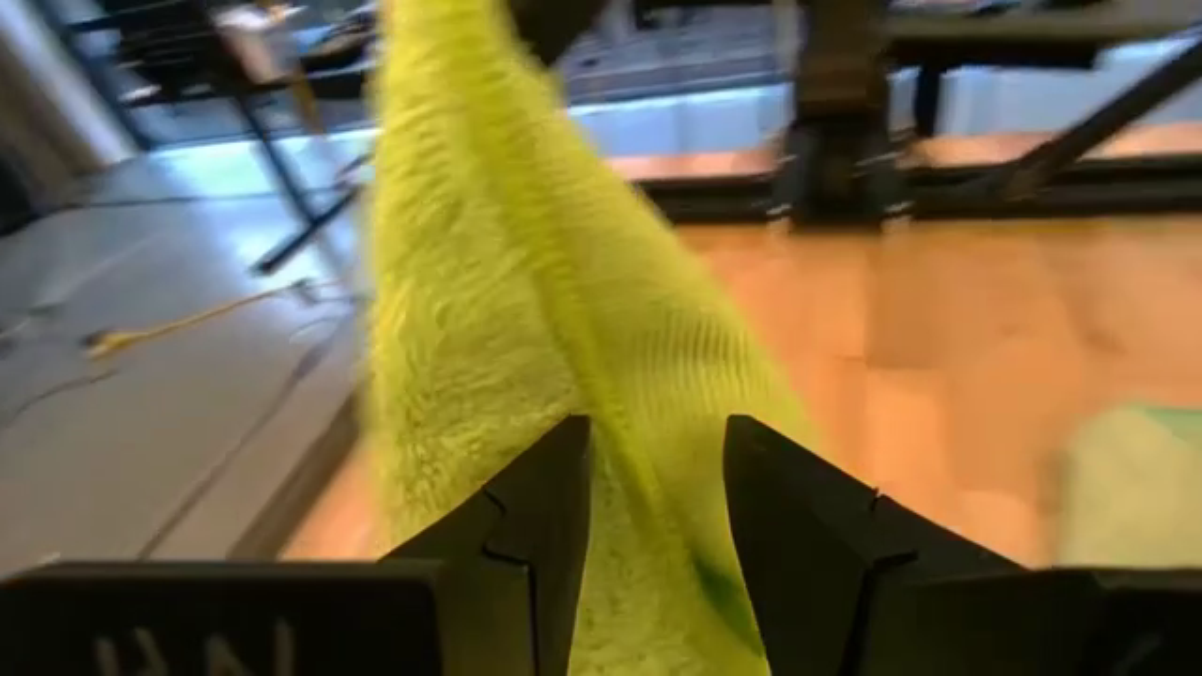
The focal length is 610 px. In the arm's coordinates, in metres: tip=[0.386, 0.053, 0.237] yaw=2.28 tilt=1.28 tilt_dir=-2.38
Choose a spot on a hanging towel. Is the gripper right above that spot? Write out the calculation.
Hanging towel: at (508, 299)
Spot straight below the gripper: (666, 471)
Gap right in the picture: about -0.023 m
Gap up in the picture: about 0.013 m
Picture right, in the arm's axes = (cos(yaw), sin(yaw)) = (cos(2.28), sin(2.28)) = (-0.651, 0.759)
Picture up, in the arm's axes = (-sin(yaw), cos(yaw)) = (-0.759, -0.651)
Move = gap right * picture right + gap up * picture up = -0.023 * (-0.651, 0.759) + 0.013 * (-0.759, -0.651) = (0.005, -0.026) m
New position = tip + move = (0.386, 0.053) + (0.005, -0.026) = (0.391, 0.027) m
Distance to move = sqrt(0.005^2 + (-0.026)^2) = 0.026 m
Lined up (within 0.02 m)? 0.026 >= 0.02, so no
